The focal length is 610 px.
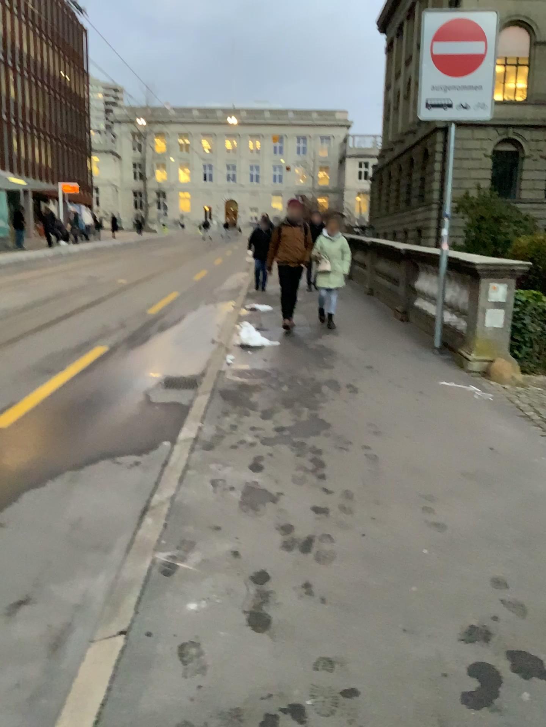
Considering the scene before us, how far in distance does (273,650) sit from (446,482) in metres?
1.70

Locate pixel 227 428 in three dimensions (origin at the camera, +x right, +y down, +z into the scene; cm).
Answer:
(-33, 54, 444)

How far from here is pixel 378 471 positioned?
366 centimetres

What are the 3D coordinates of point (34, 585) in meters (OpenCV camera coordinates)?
(-1.06, 1.02, 2.69)

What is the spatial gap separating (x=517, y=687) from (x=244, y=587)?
1073 mm

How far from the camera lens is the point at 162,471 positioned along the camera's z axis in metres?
3.87

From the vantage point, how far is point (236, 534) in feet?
9.73

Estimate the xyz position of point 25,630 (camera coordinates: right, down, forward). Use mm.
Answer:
(-980, 1096, 2410)

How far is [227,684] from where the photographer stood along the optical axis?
2.00 metres

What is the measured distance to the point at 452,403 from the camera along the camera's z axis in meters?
4.98

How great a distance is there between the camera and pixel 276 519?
122 inches

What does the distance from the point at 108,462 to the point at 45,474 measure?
1.30 feet

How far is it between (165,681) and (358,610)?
780 millimetres

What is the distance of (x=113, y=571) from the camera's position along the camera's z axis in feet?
9.09

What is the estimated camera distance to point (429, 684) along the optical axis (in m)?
1.99

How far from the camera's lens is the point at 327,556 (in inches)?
108

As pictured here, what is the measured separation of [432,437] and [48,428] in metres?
2.84
